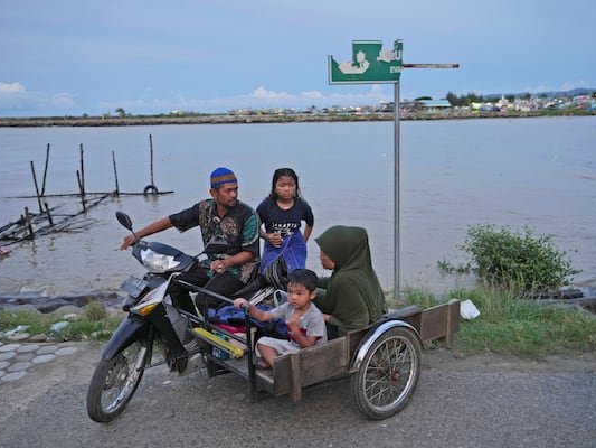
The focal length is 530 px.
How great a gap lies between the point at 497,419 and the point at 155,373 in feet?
8.37

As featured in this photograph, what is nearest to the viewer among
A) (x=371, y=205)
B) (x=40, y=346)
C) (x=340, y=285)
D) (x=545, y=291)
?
(x=340, y=285)

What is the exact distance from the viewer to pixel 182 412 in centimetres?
365

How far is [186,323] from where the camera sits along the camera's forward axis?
3.70 metres

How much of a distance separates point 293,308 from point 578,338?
277 cm

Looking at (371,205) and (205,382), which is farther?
(371,205)

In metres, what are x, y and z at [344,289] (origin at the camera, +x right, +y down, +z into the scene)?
(0.30, 0.41, 3.38)

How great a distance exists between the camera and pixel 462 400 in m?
3.69

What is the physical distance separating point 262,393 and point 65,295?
21.3ft

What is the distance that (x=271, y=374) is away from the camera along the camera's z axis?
3.29m

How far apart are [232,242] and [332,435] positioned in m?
1.52

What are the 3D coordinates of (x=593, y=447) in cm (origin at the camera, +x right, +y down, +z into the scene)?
(171, 130, 309)

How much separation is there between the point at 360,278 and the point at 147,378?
1958 mm

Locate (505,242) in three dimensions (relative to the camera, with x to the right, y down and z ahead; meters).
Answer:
(3.24, 0.29, 8.32)

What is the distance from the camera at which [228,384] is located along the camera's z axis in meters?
4.03

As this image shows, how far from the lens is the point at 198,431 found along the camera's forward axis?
3.41 m

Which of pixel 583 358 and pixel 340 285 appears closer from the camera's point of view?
pixel 340 285

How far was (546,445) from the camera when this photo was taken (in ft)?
10.3

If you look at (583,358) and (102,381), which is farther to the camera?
(583,358)

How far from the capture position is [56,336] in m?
5.15

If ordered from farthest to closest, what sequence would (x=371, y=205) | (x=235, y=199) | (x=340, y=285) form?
(x=371, y=205), (x=235, y=199), (x=340, y=285)

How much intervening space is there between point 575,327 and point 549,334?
25 centimetres

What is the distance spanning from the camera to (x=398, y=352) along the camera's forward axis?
3694mm
